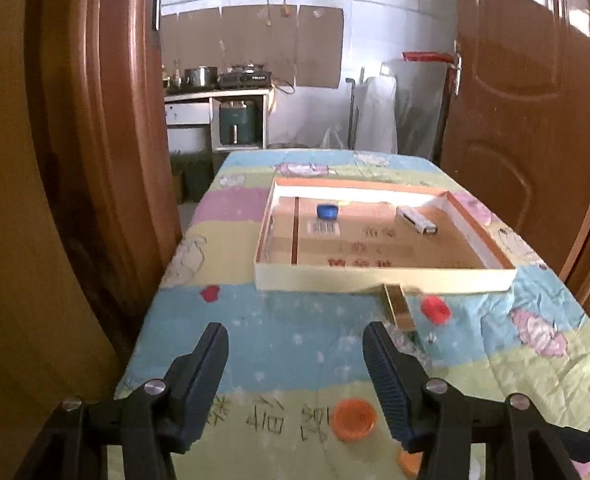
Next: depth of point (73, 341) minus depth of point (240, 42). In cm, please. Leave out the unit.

-165.2

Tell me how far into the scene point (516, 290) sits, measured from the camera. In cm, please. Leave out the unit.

29.3

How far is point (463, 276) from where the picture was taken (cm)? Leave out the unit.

27.7

